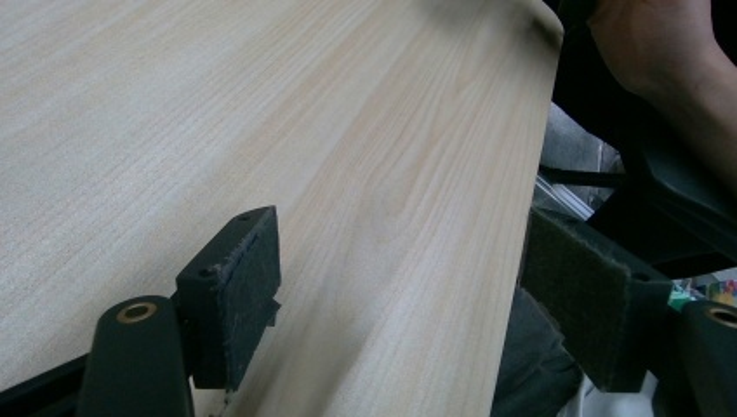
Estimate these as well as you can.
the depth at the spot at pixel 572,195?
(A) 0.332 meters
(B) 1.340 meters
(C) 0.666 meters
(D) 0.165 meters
B
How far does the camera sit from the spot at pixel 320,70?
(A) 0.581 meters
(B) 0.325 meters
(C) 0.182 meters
C
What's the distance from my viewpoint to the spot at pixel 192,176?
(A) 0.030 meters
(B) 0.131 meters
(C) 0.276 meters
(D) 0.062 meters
B
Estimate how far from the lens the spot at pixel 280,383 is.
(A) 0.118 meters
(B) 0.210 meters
A
